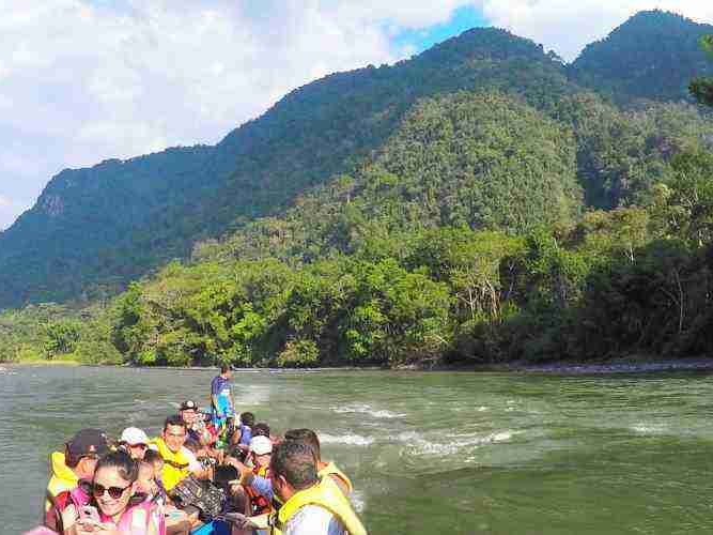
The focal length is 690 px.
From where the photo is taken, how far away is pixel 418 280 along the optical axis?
2527 inches

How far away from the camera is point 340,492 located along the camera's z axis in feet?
12.7

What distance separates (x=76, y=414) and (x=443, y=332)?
3734 cm

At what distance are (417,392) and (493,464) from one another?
703 inches

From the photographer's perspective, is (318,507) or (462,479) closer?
(318,507)

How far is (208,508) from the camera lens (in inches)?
260

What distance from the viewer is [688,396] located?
22.9 meters

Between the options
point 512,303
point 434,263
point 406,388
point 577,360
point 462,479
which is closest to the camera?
point 462,479

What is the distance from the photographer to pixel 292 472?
3878 millimetres

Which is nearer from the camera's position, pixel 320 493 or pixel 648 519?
pixel 320 493

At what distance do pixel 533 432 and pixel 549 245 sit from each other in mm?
42447

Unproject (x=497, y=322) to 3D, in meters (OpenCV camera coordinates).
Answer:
(11.03, 4.31, 54.23)

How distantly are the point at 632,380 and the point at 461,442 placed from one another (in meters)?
17.5

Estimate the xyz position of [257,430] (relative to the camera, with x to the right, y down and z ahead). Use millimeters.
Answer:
(-1334, 2187, 9209)

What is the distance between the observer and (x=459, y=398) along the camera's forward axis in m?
27.2

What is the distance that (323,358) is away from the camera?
236ft

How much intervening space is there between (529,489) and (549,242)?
48902mm

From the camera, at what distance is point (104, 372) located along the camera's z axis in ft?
220

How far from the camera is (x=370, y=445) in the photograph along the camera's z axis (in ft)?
55.3

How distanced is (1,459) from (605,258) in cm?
4329

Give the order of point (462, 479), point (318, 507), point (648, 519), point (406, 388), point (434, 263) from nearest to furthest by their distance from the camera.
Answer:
point (318, 507), point (648, 519), point (462, 479), point (406, 388), point (434, 263)

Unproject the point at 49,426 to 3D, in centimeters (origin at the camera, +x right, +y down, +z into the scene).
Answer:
(-1017, 526, 2257)

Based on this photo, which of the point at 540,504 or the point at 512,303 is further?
the point at 512,303
